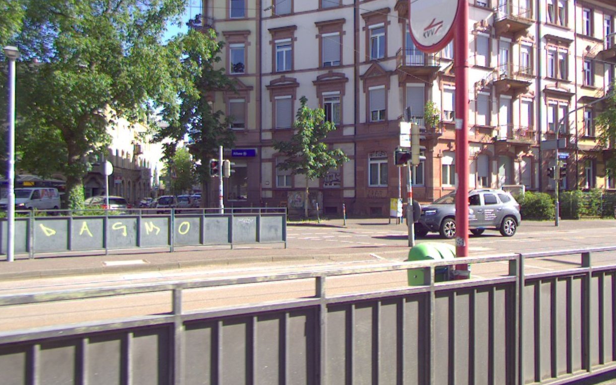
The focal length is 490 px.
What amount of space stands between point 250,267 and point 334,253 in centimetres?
234

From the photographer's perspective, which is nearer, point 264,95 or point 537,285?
point 537,285

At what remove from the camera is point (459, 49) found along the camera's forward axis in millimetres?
2933

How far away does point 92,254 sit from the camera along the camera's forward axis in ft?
35.8

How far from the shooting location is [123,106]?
696 inches

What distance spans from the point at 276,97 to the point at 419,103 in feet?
31.1

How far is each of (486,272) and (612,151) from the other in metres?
30.9

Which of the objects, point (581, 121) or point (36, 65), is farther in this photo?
point (581, 121)

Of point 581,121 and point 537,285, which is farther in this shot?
point 581,121

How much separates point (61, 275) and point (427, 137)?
74.0 feet

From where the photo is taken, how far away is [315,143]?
86.4 feet

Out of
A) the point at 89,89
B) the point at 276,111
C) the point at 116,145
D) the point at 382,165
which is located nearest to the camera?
the point at 89,89

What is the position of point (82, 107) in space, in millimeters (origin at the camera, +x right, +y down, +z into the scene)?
(-8095, -2952, 17938)

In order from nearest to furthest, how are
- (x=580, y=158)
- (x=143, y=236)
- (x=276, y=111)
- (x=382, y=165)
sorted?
(x=143, y=236) → (x=382, y=165) → (x=276, y=111) → (x=580, y=158)

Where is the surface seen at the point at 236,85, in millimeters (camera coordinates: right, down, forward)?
(-4695, -6821, 32829)

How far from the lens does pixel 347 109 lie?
30.5 metres

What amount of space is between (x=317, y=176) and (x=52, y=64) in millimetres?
17112

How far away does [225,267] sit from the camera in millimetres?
9782

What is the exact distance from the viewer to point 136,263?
955cm

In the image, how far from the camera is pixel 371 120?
29.2 metres

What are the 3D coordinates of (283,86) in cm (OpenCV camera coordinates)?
(-158, -664, 3216)

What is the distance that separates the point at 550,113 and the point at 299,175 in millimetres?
18186

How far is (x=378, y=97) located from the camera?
29.2 m
